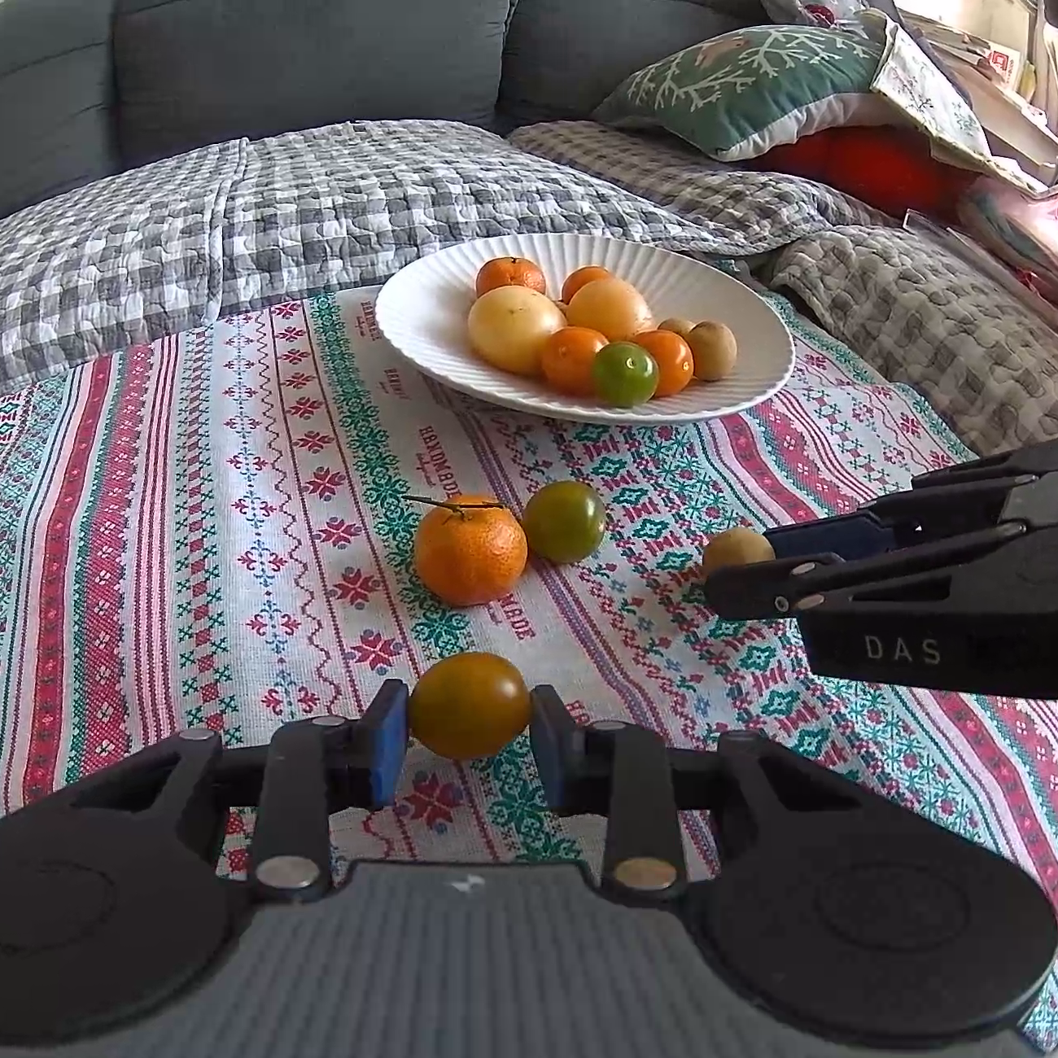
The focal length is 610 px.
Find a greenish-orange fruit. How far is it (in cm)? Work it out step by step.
Pixel: (470, 705)
Edge pixels: (464, 653), (473, 759)
Size in pixels = √((473 - 464)² + (759 - 653)²) = 106 px
Actual size ≈ 2.7 cm
Distance from the camera = focal length · actual size / size in pixels = 610 · 2.7 / 106 = 15.5 cm
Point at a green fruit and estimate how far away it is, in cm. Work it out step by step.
Pixel: (564, 522)
Edge pixels: (551, 482), (580, 562)
Size in pixels = √((580 - 551)² + (562 - 482)²) = 85 px
Actual size ≈ 3.0 cm
Distance from the camera = focal length · actual size / size in pixels = 610 · 3.0 / 85 = 21.5 cm
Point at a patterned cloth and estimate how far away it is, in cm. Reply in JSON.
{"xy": [120, 530], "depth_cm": 22.5}
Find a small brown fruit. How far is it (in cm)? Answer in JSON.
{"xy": [735, 550], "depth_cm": 19.0}
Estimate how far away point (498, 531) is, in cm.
19.7
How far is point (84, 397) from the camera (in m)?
0.307
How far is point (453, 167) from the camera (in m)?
0.421
